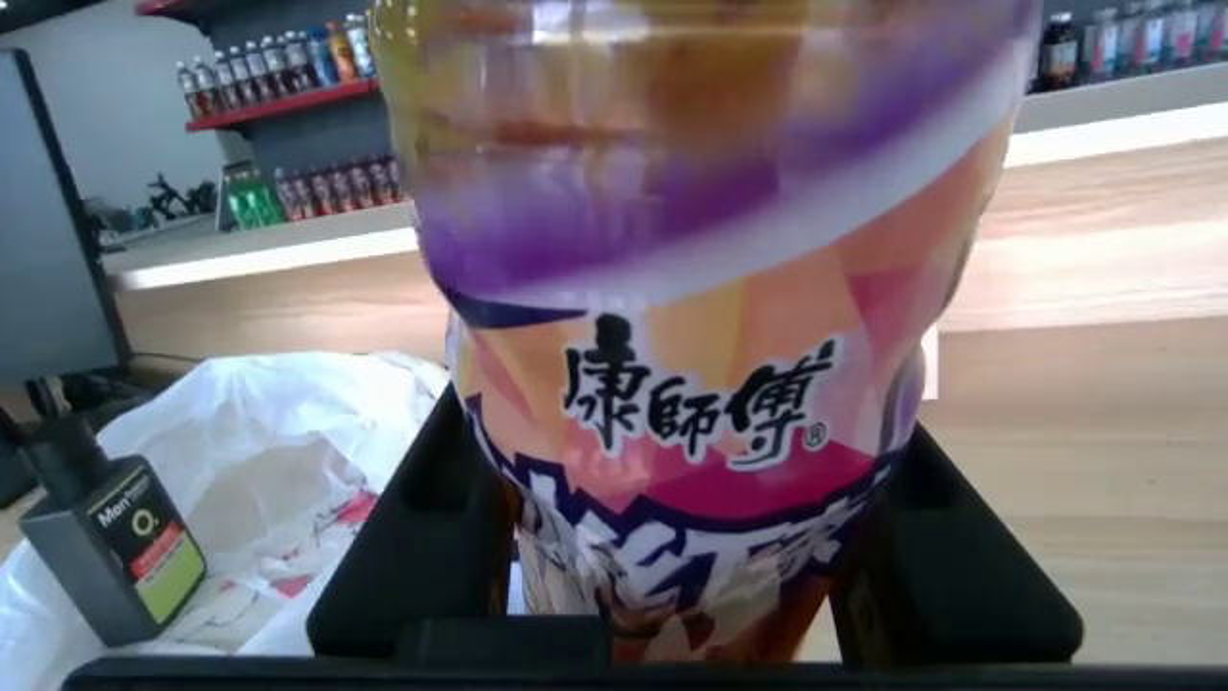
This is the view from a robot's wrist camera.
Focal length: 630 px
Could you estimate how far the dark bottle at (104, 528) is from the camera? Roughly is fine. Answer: about 36 cm
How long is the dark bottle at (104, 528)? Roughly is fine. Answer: about 13 cm
